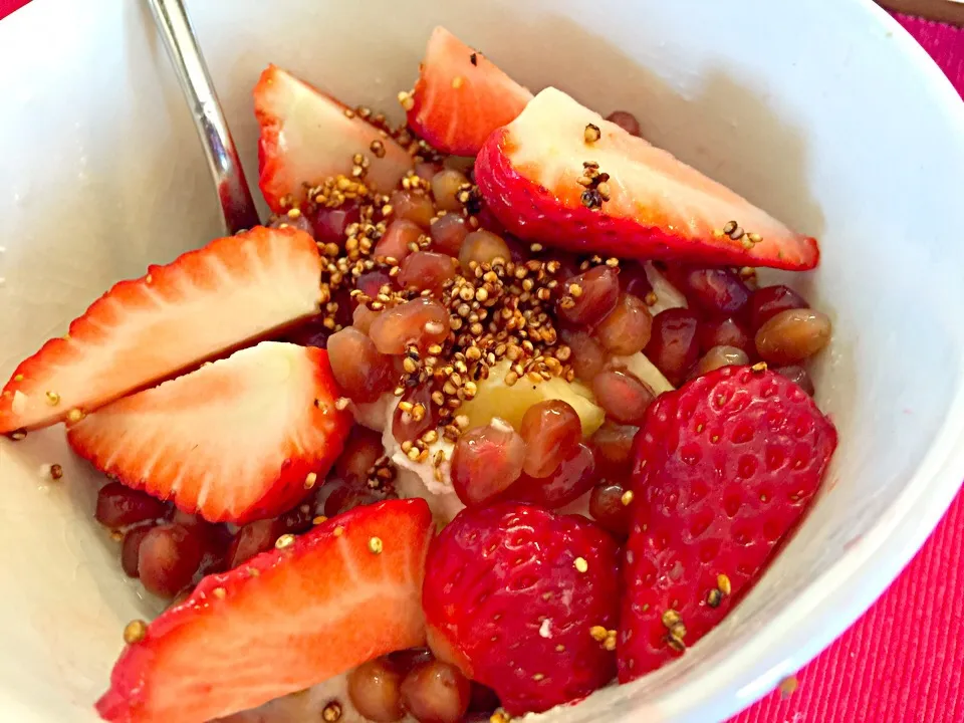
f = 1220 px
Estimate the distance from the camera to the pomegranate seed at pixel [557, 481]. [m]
roughly 0.126 m

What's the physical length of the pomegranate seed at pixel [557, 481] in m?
roughly 0.010 m

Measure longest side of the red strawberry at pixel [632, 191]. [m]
roughly 0.038 m

